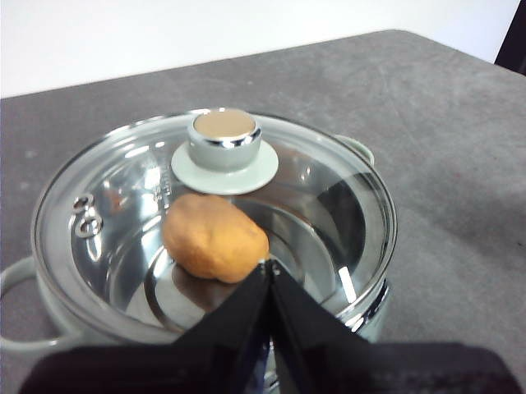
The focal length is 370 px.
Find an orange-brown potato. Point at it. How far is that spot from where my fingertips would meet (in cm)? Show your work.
Where the fingertips would meet: at (269, 272), depth ≈ 13.3 cm
Orange-brown potato: at (215, 237), depth ≈ 29.0 cm
Ahead = object depth − fingertip depth = 29.0 − 13.3 = 15.7 cm
Right of the fingertips ≈ -4.2 cm
Down from the fingertips ≈ 0.4 cm
Distance = √(ahead² + right² + down²) = √(15.7² + (-4.2)² + 0.4²) = 16.3 cm
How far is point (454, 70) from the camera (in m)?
0.82
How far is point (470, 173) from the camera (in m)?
0.53
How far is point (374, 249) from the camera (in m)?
0.25
